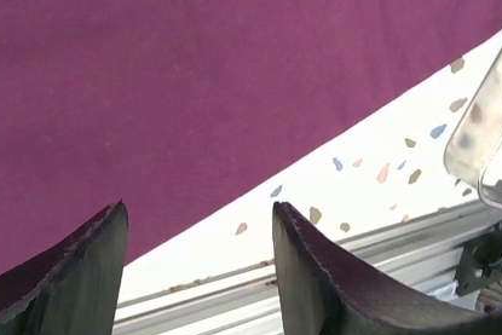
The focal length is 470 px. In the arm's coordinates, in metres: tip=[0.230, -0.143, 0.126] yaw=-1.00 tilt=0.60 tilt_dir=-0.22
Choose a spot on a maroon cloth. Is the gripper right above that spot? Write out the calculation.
Maroon cloth: pixel (82, 23)
Where the gripper would land: (113, 94)
Error right in the image ≈ -0.010 m
Error up in the image ≈ 0.038 m
Image right, in the arm's axes = (cos(yaw), sin(yaw)) = (cos(-1.00), sin(-1.00)) = (0.540, -0.841)
Image up, in the arm's axes = (-sin(yaw), cos(yaw)) = (0.841, 0.540)
Move = error right × image right + error up × image up = -0.010 × (0.540, -0.841) + 0.038 × (0.841, 0.540) = (0.027, 0.029) m
Target = tip + move = (0.230, -0.143) + (0.027, 0.029) = (0.257, -0.114) m
Length of the move = √(0.027² + 0.029²) = 0.040 m
Lined up (within 0.02 m)? 0.040 ≥ 0.02, so no
